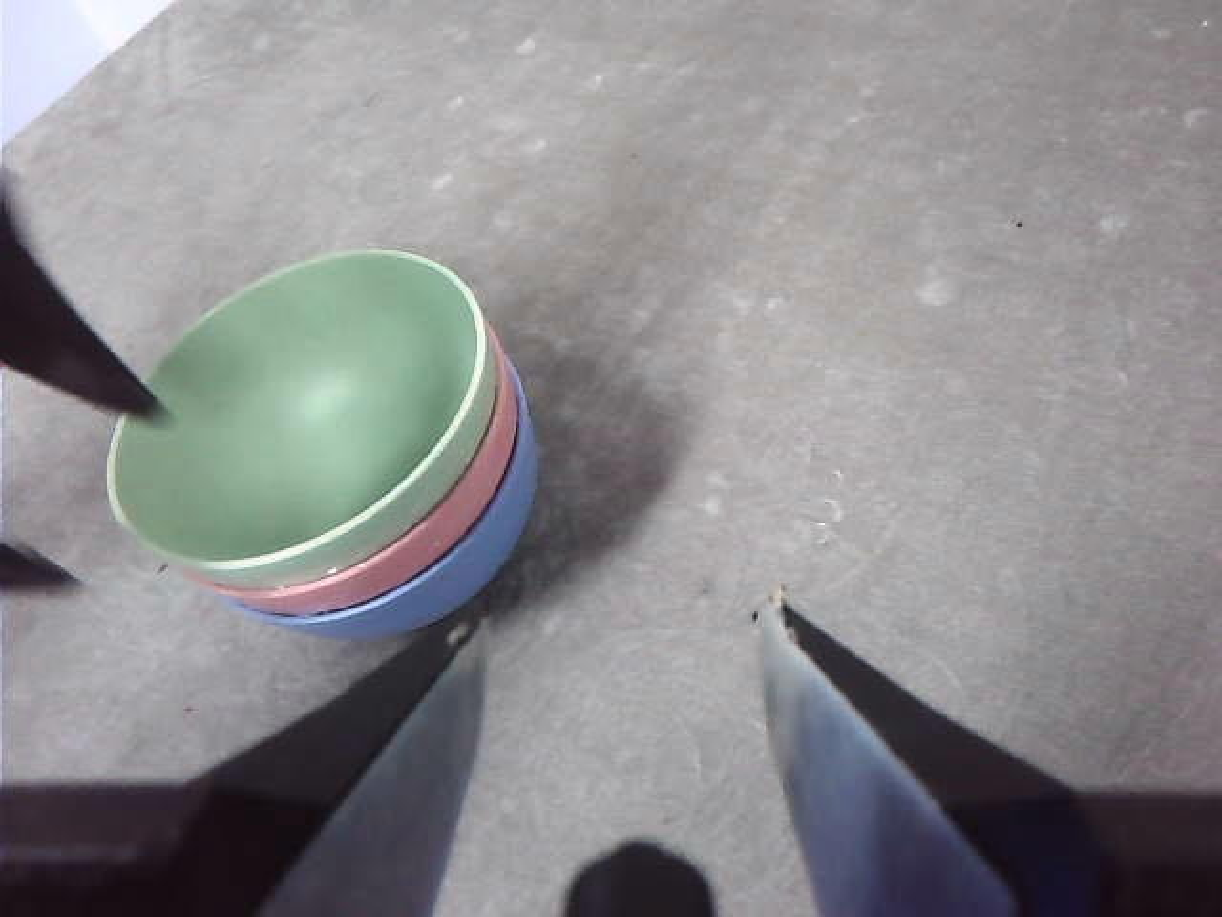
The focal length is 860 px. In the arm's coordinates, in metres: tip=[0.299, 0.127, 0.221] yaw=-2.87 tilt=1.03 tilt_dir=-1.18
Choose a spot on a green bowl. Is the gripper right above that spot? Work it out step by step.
Green bowl: at (329, 396)
Spot straight below the gripper: (737, 894)
Gap right in the picture ≈ -0.171 m
Gap up in the picture ≈ 0.206 m
Picture right, in the arm's axes = (cos(yaw), sin(yaw)) = (cos(-2.87), sin(-2.87)) = (-0.963, -0.268)
Picture up, in the arm's axes = (-sin(yaw), cos(yaw)) = (0.268, -0.963)
Move = gap right · picture right + gap up · picture up = -0.171 · (-0.963, -0.268) + 0.206 · (0.268, -0.963) = (0.220, -0.153) m
New position = tip + move = (0.299, 0.127) + (0.220, -0.153) = (0.519, -0.026) m
Length of the move = √(0.220² + (-0.153)²) = 0.268 m
Lined up (within 0.02 m)? 0.268 ≥ 0.02, so no
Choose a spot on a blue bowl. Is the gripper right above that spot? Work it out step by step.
Blue bowl: at (472, 562)
Spot straight below the gripper: (737, 894)
Gap right in the picture ≈ -0.088 m
Gap up in the picture ≈ 0.106 m
Picture right, in the arm's axes = (cos(yaw), sin(yaw)) = (cos(-2.87), sin(-2.87)) = (-0.963, -0.268)
Picture up, in the arm's axes = (-sin(yaw), cos(yaw)) = (0.268, -0.963)
Move = gap right · picture right + gap up · picture up = -0.088 · (-0.963, -0.268) + 0.106 · (0.268, -0.963) = (0.113, -0.078) m
New position = tip + move = (0.299, 0.127) + (0.113, -0.078) = (0.412, 0.049) m
Length of the move = √(0.113² + (-0.078)²) = 0.137 m
Lined up (within 0.02 m)? 0.137 ≥ 0.02, so no
